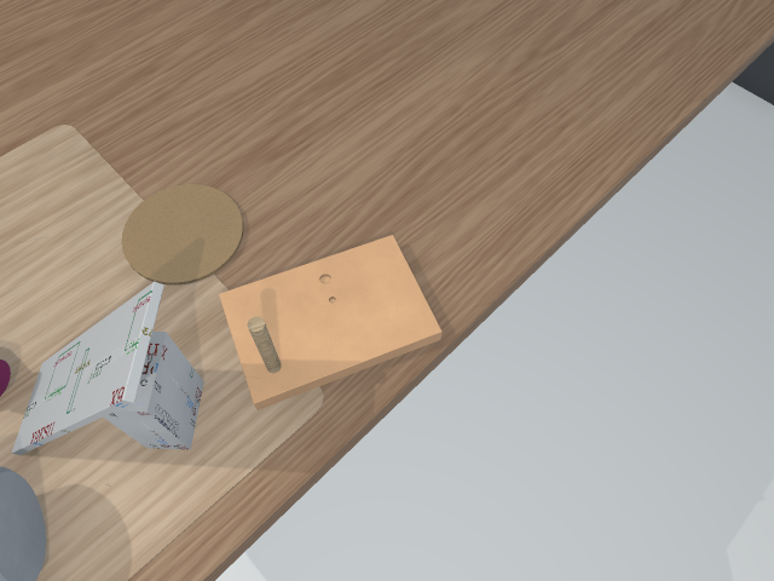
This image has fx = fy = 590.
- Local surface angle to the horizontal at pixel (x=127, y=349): 46 degrees
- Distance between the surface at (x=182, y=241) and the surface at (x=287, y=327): 12.5 centimeters
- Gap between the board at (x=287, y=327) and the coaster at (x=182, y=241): 2.7 centimeters
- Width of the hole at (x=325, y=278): 0.9 centimeters
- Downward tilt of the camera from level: 61 degrees
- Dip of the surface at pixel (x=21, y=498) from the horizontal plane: 90 degrees
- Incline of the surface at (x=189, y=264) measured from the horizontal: 0 degrees
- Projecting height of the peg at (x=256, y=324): 6.9 centimeters
